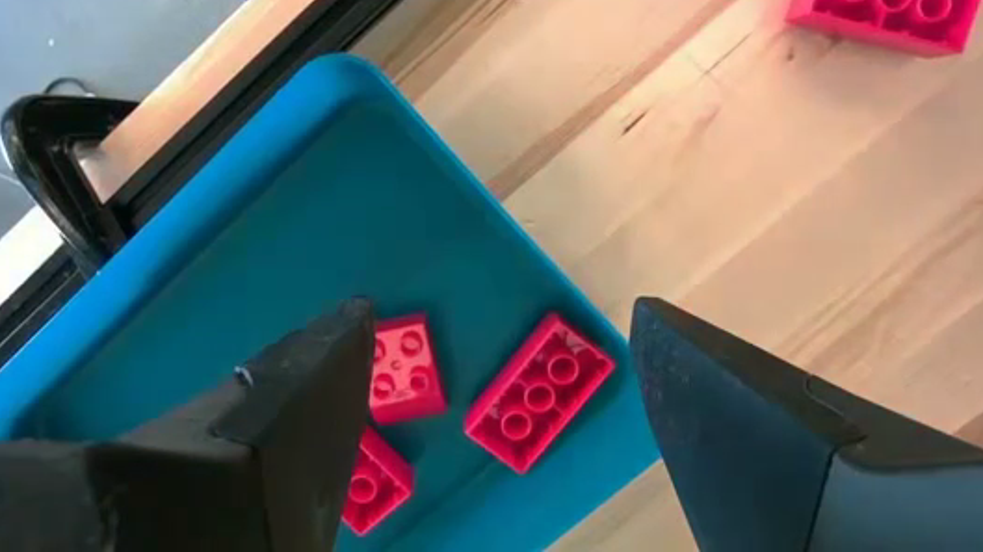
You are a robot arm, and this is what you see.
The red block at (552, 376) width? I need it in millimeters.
37 millimeters
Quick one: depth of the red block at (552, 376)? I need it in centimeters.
26.1 centimeters
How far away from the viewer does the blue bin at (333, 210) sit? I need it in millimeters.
274 millimeters
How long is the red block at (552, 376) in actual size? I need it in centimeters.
6.5 centimeters
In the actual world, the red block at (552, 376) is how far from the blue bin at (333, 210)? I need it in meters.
0.122 meters
